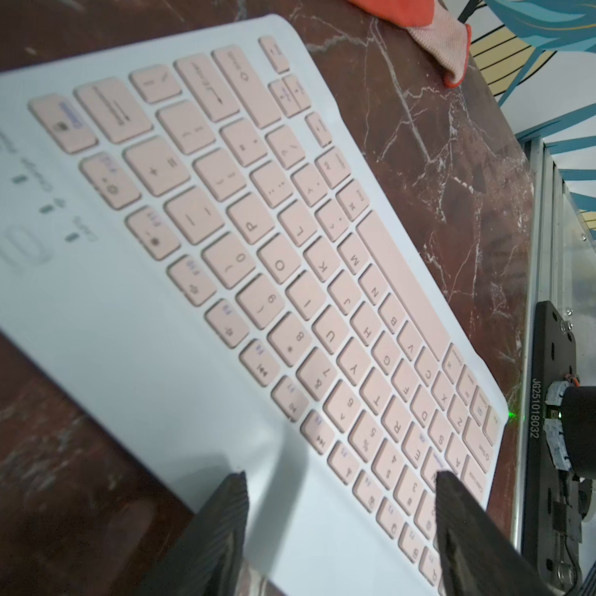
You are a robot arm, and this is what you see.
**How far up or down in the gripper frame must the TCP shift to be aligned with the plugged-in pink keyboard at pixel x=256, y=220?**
0.056 metres up

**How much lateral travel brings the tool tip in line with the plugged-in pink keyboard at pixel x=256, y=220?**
0.031 metres to the left

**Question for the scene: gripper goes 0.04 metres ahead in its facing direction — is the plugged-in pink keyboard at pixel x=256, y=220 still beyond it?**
yes

